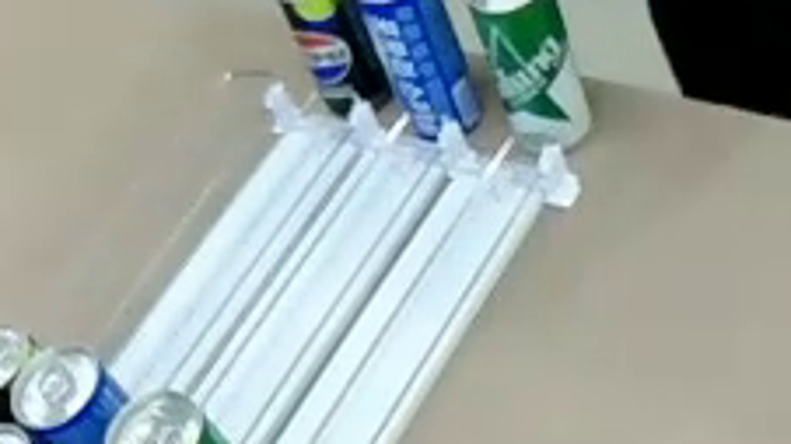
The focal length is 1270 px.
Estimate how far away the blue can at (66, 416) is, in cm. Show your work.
Real size ≈ 4.6 cm
Edge pixels: (44, 442), (104, 374)
Apparent size = sqrt((104 - 44)^2 + (442 - 374)^2) = 91 px
Distance from the camera = focal length * real size / apparent size = 1270 * 4.6 / 91 = 64.2 cm
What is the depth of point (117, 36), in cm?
103.9
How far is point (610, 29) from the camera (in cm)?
220.5
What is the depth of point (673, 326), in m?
0.714
